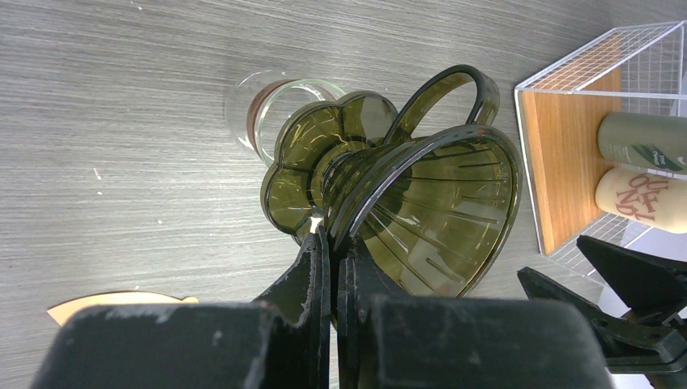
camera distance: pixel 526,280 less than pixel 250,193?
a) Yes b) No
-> a
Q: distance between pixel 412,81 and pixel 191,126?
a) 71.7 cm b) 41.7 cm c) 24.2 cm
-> c
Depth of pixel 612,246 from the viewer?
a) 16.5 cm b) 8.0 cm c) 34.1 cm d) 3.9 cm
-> c
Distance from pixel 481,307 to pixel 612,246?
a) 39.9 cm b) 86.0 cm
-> a
